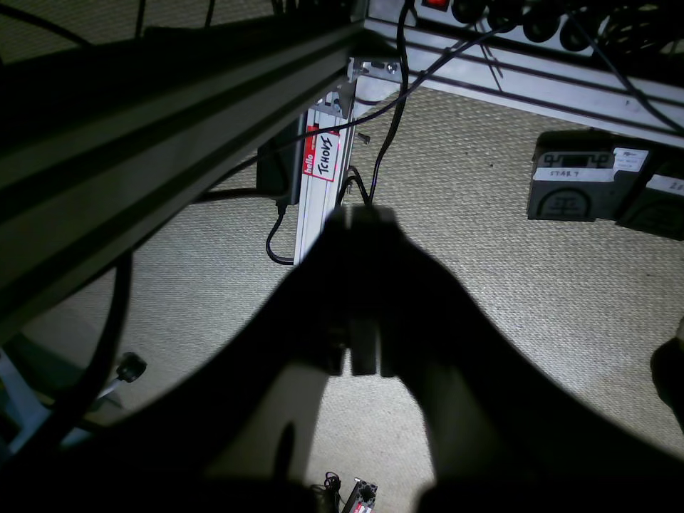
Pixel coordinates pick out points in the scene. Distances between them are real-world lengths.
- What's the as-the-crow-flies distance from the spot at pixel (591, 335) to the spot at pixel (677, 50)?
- about 50.3 centimetres
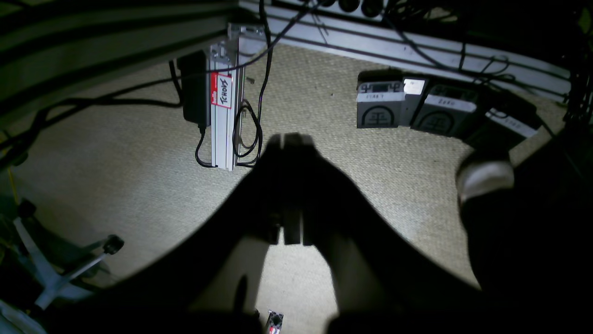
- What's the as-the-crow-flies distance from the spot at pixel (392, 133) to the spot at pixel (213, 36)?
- about 46.3 centimetres
